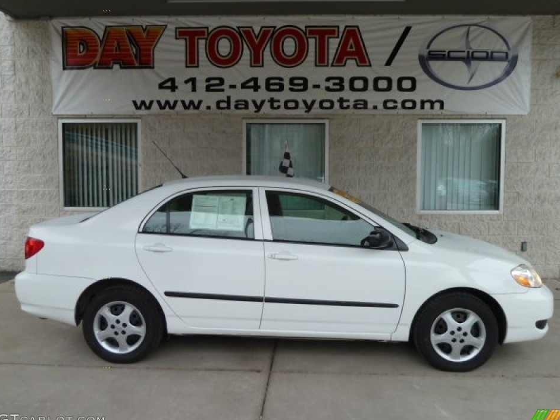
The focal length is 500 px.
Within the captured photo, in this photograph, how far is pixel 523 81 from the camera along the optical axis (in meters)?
7.30

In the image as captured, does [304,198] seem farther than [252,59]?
No

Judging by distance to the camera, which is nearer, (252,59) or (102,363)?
(102,363)

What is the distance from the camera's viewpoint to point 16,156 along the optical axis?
25.6 ft

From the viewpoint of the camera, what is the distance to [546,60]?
7295 mm

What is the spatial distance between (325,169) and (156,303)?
13.1 feet

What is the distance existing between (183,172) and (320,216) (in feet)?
12.9

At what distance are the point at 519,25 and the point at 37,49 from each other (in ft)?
23.6

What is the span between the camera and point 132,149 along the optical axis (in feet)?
25.7

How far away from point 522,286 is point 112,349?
3443 mm

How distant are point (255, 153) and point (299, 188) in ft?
11.4

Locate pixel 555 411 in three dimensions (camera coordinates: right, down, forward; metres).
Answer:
(1.94, 1.42, 3.51)

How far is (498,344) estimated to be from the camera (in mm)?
4136

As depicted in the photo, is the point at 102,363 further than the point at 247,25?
No

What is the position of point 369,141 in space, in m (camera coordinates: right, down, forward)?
(1.34, -1.03, 7.47)

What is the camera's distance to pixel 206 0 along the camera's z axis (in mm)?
6805

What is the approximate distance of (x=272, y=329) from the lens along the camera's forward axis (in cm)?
416

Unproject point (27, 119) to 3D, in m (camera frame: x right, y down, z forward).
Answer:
(-3.87, -1.39, 7.77)

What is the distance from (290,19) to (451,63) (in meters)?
2.45

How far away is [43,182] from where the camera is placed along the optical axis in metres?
7.82

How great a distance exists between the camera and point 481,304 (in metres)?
4.03
